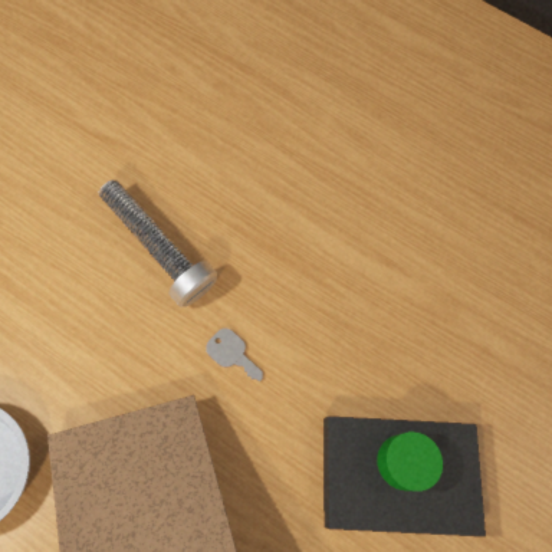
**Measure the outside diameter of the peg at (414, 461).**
about 30mm

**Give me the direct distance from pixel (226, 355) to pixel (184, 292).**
about 47mm

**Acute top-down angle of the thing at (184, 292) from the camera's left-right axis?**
about 47°

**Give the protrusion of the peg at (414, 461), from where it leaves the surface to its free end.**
about 18mm

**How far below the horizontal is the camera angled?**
about 70°

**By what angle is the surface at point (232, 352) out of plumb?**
about 89°

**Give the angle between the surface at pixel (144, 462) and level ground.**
about 20°

